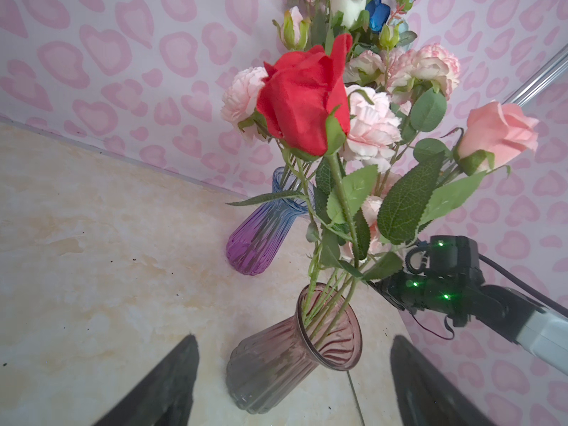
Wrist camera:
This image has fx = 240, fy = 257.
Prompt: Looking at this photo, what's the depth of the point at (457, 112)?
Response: 0.664 metres.

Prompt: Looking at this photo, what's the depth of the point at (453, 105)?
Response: 0.647 metres.

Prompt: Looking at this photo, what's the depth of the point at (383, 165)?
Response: 0.199 metres.

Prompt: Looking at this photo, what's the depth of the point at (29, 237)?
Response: 0.363 metres.

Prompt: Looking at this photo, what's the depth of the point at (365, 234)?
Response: 0.200 metres.

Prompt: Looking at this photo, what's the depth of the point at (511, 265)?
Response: 0.604 metres.

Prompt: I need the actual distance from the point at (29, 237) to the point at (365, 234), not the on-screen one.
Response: 0.471 metres.

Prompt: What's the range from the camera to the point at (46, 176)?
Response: 0.431 metres.

